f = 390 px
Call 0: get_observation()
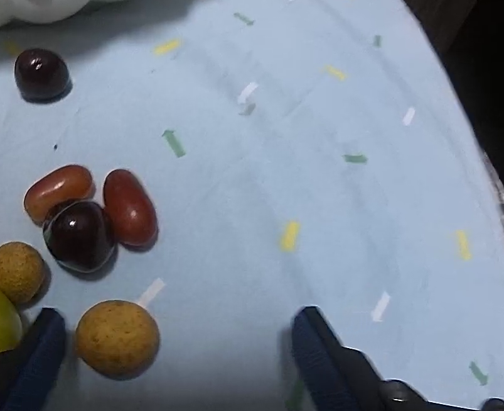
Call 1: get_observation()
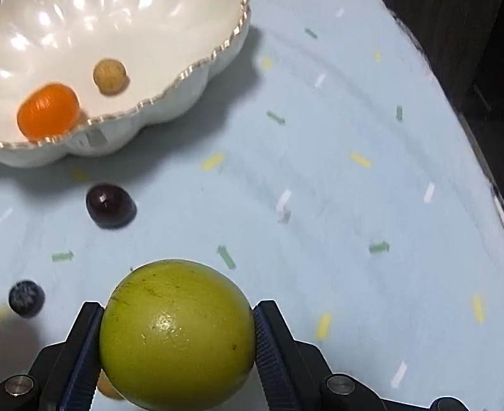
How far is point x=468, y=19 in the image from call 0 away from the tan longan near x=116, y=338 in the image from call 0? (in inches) 31.6
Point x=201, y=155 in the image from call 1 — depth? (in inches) 10.1
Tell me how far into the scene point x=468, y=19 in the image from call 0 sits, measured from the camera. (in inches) 24.2
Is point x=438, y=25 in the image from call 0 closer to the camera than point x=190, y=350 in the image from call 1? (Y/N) N.
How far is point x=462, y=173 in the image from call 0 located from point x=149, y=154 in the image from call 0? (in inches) 6.7
